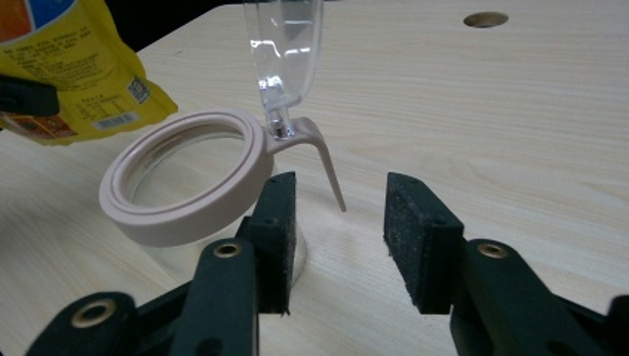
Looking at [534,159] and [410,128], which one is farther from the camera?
[410,128]

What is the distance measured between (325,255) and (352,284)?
26mm

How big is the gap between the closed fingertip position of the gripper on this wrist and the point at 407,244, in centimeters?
3.1

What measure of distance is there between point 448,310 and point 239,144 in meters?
0.121

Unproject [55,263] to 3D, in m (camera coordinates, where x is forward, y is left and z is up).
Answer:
(0.248, 0.200, -0.066)

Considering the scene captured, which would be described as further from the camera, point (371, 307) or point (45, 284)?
point (45, 284)

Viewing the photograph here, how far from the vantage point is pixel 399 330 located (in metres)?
0.165

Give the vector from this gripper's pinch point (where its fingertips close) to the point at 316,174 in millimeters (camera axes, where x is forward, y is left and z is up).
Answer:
(148, 6, 12)

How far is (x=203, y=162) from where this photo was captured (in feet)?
0.586

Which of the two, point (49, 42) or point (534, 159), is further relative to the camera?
point (534, 159)

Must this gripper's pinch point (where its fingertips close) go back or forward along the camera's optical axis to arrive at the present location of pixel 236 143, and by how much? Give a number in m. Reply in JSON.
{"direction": "forward", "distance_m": 0.054}

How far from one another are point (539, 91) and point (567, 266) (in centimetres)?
17.4

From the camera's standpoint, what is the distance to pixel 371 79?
1.141ft

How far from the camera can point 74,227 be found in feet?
0.899

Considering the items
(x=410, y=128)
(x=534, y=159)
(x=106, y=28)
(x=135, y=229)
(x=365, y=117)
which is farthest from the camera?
(x=365, y=117)

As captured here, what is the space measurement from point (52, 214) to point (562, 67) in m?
0.490

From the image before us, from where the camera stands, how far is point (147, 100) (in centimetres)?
24.1

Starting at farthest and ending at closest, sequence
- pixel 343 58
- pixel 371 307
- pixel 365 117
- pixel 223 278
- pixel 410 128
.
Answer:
pixel 343 58 > pixel 365 117 > pixel 410 128 > pixel 371 307 > pixel 223 278

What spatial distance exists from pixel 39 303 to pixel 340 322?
0.213m

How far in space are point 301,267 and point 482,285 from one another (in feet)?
0.486

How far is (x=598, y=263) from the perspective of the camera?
0.553 ft

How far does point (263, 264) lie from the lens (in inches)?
2.98

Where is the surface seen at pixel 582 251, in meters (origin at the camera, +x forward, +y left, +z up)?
(0.175, -0.147, -0.040)

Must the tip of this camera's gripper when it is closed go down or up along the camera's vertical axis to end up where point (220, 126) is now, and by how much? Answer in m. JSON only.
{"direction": "up", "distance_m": 0.036}

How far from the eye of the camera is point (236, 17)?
606mm

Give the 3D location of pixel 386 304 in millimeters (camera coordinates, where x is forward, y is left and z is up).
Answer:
(176, -40, -69)

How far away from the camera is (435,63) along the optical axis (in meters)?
0.344
